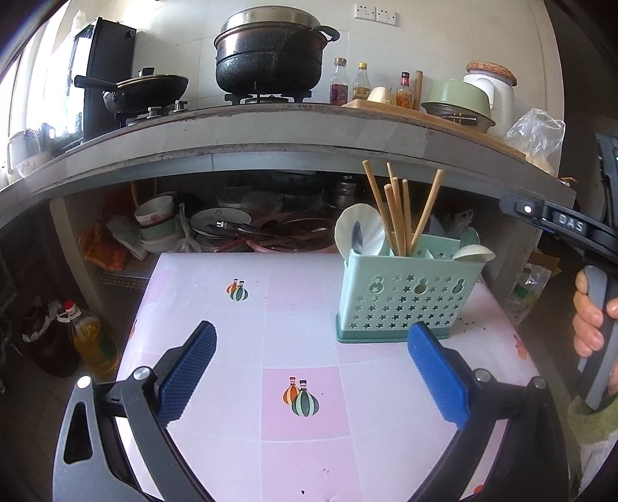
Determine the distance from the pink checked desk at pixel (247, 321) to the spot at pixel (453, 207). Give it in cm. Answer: 76.7 cm
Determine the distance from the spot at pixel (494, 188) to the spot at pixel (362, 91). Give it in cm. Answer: 56.6 cm
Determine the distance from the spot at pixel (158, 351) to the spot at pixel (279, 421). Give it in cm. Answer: 19.1 cm
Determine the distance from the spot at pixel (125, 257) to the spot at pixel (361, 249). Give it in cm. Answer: 77.6 cm
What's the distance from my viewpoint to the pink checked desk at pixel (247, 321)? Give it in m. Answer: 0.336 m
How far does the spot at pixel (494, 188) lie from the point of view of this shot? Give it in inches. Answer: 15.3 in
